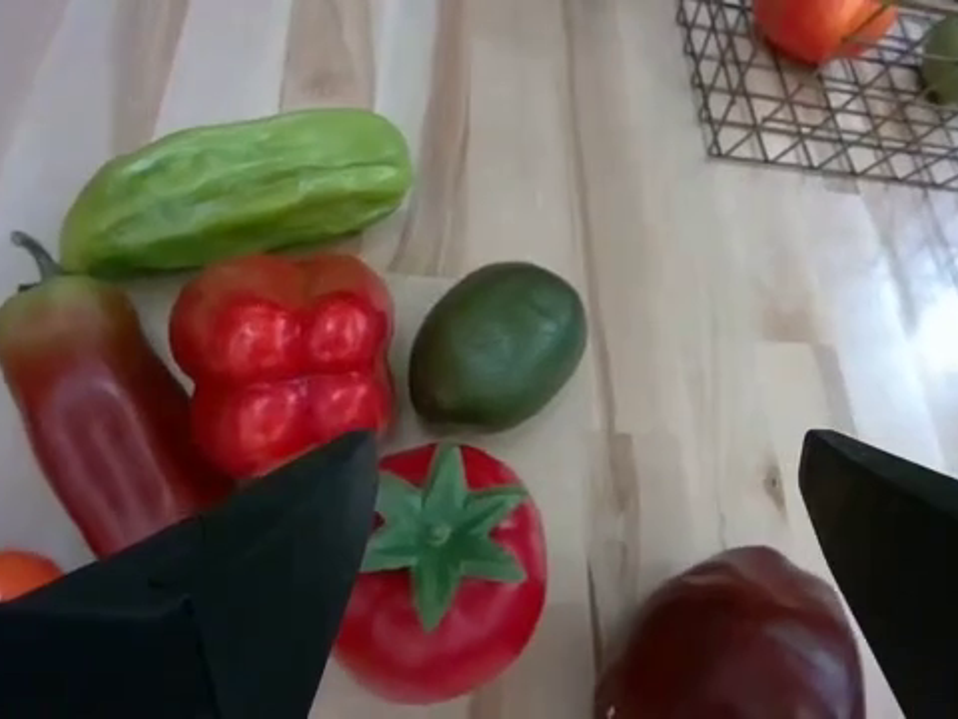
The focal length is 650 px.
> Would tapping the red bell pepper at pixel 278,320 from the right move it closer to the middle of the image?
No
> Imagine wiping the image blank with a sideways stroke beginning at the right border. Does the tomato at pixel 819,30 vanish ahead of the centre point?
Yes
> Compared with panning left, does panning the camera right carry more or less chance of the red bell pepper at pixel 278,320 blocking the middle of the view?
Less
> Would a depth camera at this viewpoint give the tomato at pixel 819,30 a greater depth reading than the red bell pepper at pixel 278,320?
Yes
